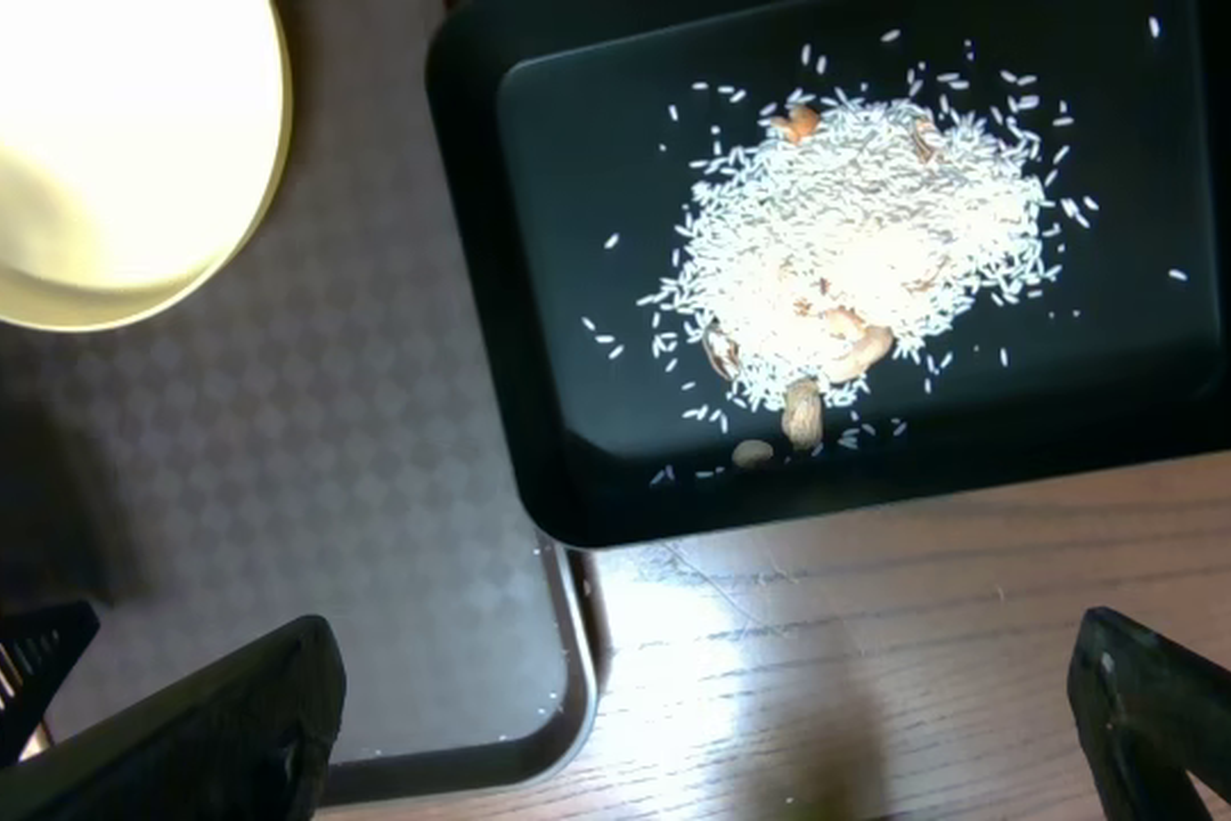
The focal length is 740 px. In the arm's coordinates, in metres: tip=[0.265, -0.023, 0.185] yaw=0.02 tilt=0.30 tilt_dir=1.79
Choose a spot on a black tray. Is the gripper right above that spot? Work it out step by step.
Black tray: pixel (1166, 368)
Spot straight below the gripper: (725, 431)
Error right in the image ~ 0.164 m
Error up in the image ~ 0.027 m
Image right, in the arm's axes = (cos(yaw), sin(yaw)) = (cos(0.02), sin(0.02)) = (1.000, 0.020)
Image up, in the arm's axes = (-sin(yaw), cos(yaw)) = (-0.020, 1.000)
Move = error right * image right + error up * image up = 0.164 * (1.000, 0.020) + 0.027 * (-0.020, 1.000) = (0.163, 0.030) m
Target = tip + move = (0.265, -0.023) + (0.163, 0.030) = (0.428, 0.007) m
Length of the move = sqrt(0.163**2 + 0.030**2) = 0.166 m
Lined up (within 0.02 m)? 0.166 >= 0.02, so no
